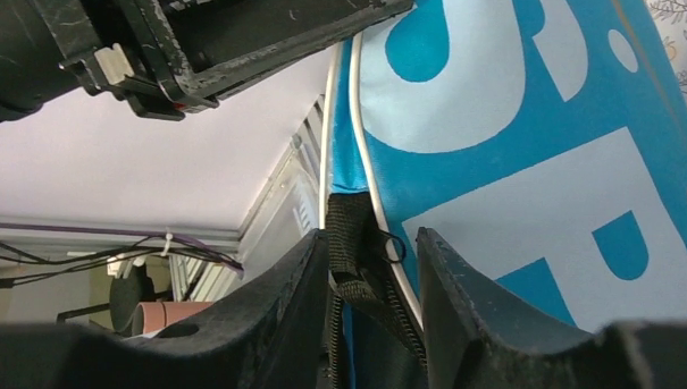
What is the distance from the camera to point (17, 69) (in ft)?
0.490

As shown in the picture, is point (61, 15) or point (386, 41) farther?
point (386, 41)

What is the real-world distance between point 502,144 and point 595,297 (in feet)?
0.191

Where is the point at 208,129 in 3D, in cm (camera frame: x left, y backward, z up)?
(16.8, -62.5, 8.2)

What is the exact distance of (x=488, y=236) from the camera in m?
0.152

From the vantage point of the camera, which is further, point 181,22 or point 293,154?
point 293,154

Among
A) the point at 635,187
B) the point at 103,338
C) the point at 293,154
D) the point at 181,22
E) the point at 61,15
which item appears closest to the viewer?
the point at 103,338

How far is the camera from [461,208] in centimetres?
15.2

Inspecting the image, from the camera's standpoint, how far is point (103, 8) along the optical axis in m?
0.143

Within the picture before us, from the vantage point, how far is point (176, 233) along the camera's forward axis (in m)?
0.729

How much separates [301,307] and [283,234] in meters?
0.581

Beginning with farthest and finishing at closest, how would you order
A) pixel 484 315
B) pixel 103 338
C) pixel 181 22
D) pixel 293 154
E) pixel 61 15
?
1. pixel 293 154
2. pixel 181 22
3. pixel 61 15
4. pixel 484 315
5. pixel 103 338

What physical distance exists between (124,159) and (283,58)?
0.520 m

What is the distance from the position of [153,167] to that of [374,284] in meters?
0.554

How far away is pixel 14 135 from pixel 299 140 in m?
0.318

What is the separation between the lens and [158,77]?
0.475 feet

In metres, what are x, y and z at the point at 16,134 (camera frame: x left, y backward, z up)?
(0.351, -0.545, 0.065)

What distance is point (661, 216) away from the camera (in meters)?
0.178

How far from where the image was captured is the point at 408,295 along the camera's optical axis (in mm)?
146

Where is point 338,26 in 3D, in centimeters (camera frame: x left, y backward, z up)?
(0.1, -16.0, 5.5)

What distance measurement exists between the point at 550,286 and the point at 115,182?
602mm

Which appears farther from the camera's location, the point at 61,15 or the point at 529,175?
the point at 529,175

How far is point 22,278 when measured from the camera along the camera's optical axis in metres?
0.657
